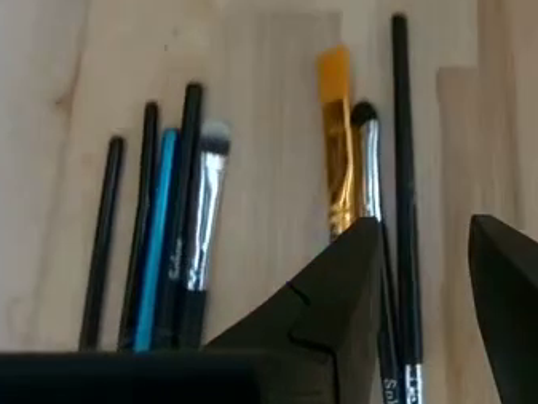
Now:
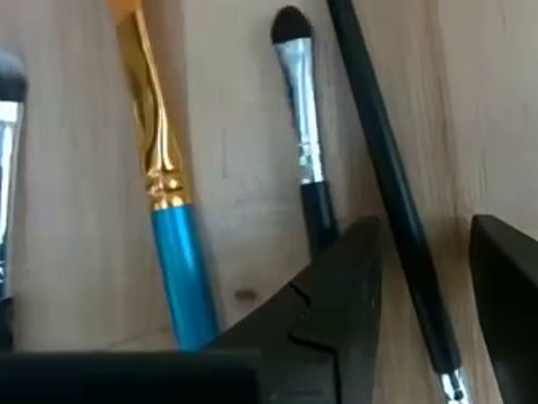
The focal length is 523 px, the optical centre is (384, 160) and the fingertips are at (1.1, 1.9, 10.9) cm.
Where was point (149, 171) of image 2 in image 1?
[333, 205]
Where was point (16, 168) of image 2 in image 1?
[219, 199]
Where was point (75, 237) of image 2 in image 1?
[254, 250]
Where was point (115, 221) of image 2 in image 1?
[295, 236]
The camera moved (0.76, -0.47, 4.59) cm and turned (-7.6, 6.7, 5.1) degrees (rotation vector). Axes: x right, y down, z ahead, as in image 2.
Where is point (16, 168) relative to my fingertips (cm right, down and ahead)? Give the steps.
In image 1: (219, 199)
Lens distortion: small
With the camera's turn undone = (219, 199) rotated by (7.6, -6.7, -5.1) degrees = (151, 148)
Parallax in x = 151 - 16 = 135 px
Pixels from centre = 151 - 384 = -233 px
Depth = (focal length × move right - pixels from centre × move ahead) / parallax = (523 × 0.76 - (-233) × 4.59) / 135 = (397.48 - (-1069.47)) / 135 = 1466.95 / 135 = 10.9 cm
Right of the camera = (x - centre x) × depth / focal length = (16 - 384) × 10.9 / 523 = -7.7 cm
Down from the camera = (y - centre y) × depth / focal length = (168 - 160) × 10.9 / 523 = 0.2 cm
Offset = (right, down, depth) - fingertips = (-7.7, 0.2, 10.9) - (1.1, 1.9, 10.9) = (-8.8, -1.7, 0.0) cm
Would closing now pinch that exact spot? no
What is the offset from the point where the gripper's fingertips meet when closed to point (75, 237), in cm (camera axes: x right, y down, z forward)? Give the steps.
In image 1: (254, 250)
Lens distortion: small
With the camera's turn undone = (254, 250) rotated by (7.6, -6.7, -5.1) degrees = (195, 196)
Parallax in x = 195 - 75 = 120 px
Pixels from centre = 195 - 384 = -189 px
Depth = (focal length × move right - pixels from centre × move ahead) / parallax = (523 × 0.76 - (-189) × 4.59) / 120 = (397.48 - (-867.51)) / 120 = 1264.99 / 120 = 10.5 cm
Right of the camera = (x - centre x) × depth / focal length = (75 - 384) × 10.5 / 523 = -6.2 cm
Down from the camera = (y - centre y) × depth / focal length = (237 - 160) × 10.5 / 523 = 1.5 cm
Offset = (right, down, depth) - fingertips = (-6.2, 1.5, 10.5) - (1.1, 1.9, 10.9) = (-7.3, -0.4, -0.4) cm
Would closing now pinch that exact spot? no
